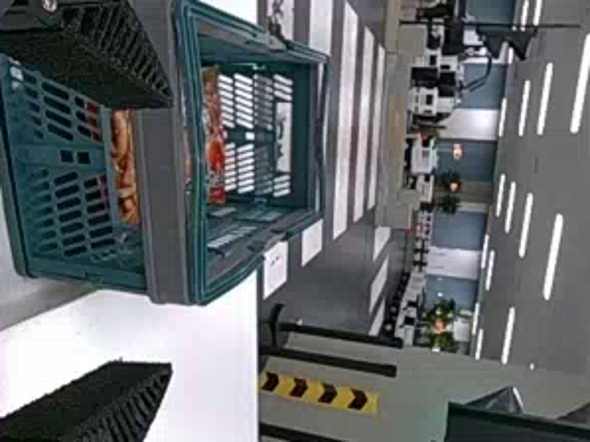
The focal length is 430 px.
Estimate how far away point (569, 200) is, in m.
5.734
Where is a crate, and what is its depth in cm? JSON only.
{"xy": [178, 257], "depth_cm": 28.4}
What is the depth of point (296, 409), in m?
2.673
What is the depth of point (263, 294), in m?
2.753
